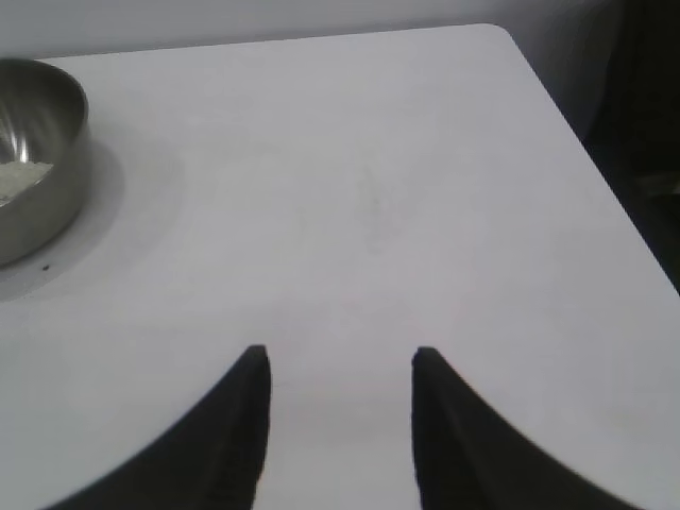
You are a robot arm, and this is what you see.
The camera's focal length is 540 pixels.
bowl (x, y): <37, 159>
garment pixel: No garment in view.
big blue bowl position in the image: Big blue bowl not found.
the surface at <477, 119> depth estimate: 51.0 cm.
